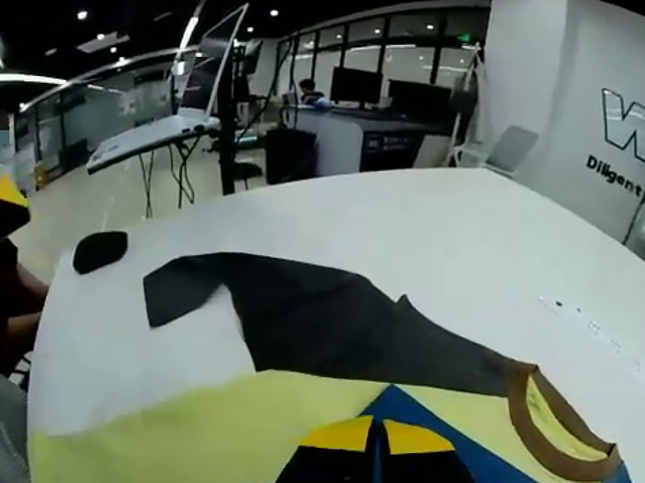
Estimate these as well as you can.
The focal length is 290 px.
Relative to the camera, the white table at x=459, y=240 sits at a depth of 38cm.
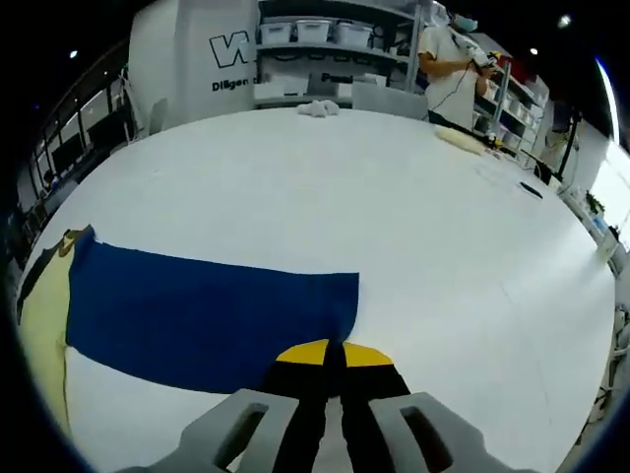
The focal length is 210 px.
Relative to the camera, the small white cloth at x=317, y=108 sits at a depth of 58cm.
